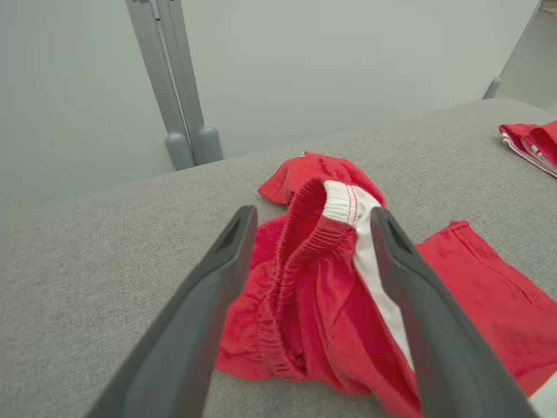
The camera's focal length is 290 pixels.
How long would a straight line from the elastic waistband at (317, 232) to the grey post at (181, 85) be?
approximately 48.5 centimeters
How long would a straight line from the point at (180, 182) to the point at (130, 260) be?
approximately 10.7 centimeters
How long would a straight line from the point at (466, 285) to the point at (70, 391) be?
approximately 27.9 centimeters
How long would a straight line from the point at (358, 93) to the point at (83, 402) be?
approximately 71.3 centimeters
Depth to the elastic waistband at (317, 232), please.
approximately 14.0 centimeters
For this image, is the point at (165, 226) less than 57 centimeters away from the camera? Reply YES or NO.
YES
